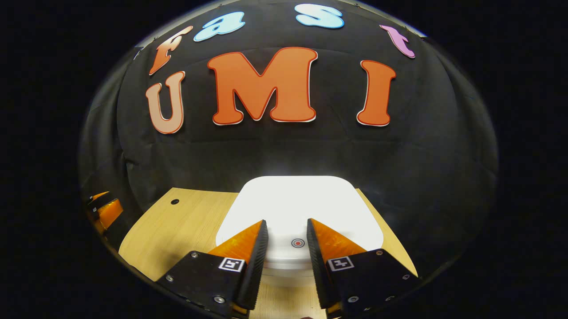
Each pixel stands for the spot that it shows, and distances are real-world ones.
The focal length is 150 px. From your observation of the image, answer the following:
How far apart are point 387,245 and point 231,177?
717 millimetres

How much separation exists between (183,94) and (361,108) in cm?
68.3

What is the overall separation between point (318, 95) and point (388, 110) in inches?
11.66

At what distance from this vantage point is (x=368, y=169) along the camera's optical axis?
22.43 inches

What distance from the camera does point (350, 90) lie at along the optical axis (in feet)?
1.267

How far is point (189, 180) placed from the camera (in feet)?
2.144

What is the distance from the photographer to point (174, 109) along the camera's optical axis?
0.419 m

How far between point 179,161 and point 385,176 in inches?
40.99

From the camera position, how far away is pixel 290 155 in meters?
0.542

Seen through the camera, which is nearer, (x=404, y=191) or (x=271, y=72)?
(x=271, y=72)

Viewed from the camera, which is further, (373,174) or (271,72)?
(373,174)

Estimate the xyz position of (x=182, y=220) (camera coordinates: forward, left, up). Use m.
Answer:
(0.463, 0.460, -0.294)

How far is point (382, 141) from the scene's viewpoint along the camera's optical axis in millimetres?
484

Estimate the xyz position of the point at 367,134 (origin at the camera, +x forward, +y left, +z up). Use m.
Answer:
(0.476, -0.320, 0.126)

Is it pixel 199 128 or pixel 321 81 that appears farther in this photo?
pixel 199 128

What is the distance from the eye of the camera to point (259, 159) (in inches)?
21.98

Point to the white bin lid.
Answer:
(301, 204)

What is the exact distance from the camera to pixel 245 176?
2.011ft
